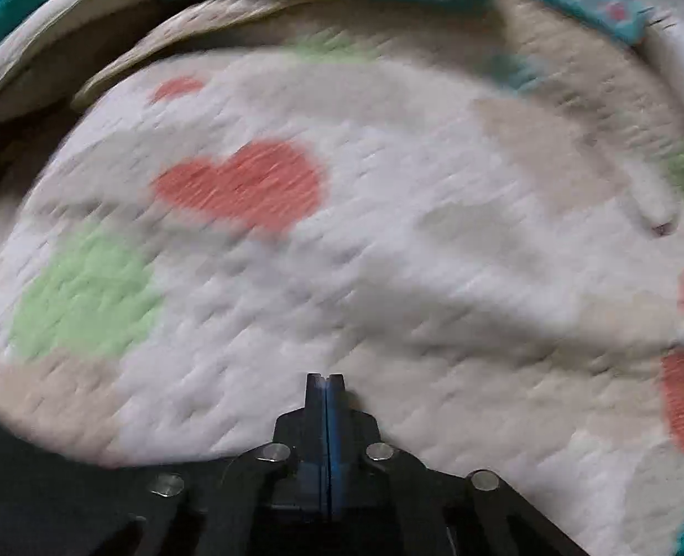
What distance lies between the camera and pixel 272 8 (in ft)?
0.778

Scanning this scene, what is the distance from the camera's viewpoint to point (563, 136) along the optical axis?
8.44 inches

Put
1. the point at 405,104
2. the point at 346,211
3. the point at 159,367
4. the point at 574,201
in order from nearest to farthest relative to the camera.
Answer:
1. the point at 159,367
2. the point at 346,211
3. the point at 574,201
4. the point at 405,104

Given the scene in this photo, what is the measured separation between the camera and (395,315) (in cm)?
13.3

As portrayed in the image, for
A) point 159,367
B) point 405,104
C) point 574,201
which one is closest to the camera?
point 159,367

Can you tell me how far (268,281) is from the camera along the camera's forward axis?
0.139 meters

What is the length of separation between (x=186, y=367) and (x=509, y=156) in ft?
0.725

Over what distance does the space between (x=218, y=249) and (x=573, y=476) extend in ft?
0.663

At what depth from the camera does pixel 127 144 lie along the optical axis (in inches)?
7.07

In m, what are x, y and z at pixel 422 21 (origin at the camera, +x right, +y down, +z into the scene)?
(0.077, -0.233, 0.239)

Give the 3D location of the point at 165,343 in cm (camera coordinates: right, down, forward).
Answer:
(-7.6, 2.8, 13.1)

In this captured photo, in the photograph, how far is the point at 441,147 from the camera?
0.191 m

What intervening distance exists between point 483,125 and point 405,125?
0.199 ft

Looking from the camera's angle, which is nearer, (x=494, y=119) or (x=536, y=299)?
(x=536, y=299)

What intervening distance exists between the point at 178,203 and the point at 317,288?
0.272 ft

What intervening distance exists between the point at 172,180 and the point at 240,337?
96 mm

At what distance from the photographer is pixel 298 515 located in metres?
0.060

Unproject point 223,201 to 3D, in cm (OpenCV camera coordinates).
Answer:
(-5.7, -3.8, 15.4)

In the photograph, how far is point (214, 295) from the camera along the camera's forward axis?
0.140m

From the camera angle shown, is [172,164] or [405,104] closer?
[172,164]

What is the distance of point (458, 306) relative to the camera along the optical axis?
129 mm

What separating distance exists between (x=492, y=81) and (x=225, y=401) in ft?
1.054

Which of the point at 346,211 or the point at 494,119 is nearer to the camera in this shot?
the point at 346,211
